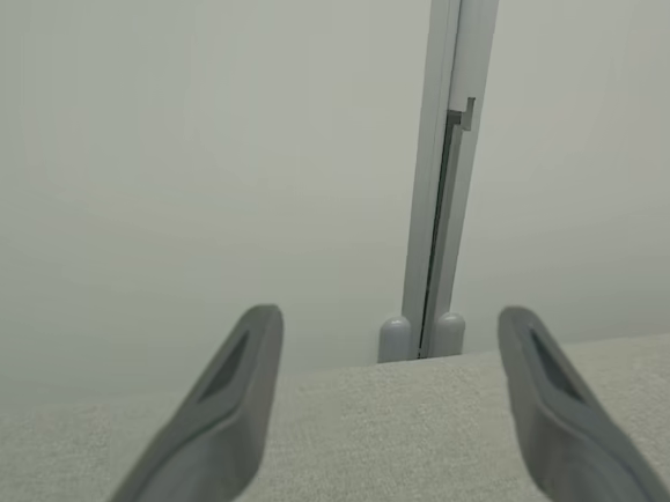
Q: Compute the depth of the spot at (169,455) in camera coordinates. Tell me briefly.
A: Its depth is about 7.2 cm.
Q: So how far is the spot at (395,68) from the spot at (188,418)? Tell me briefly.
A: Close to 53.6 cm.
Q: What's the as-the-crow-flies distance from the spot at (402,177) to the spot at (287,242)? Tell me briefly.
A: The distance is about 14.1 cm.
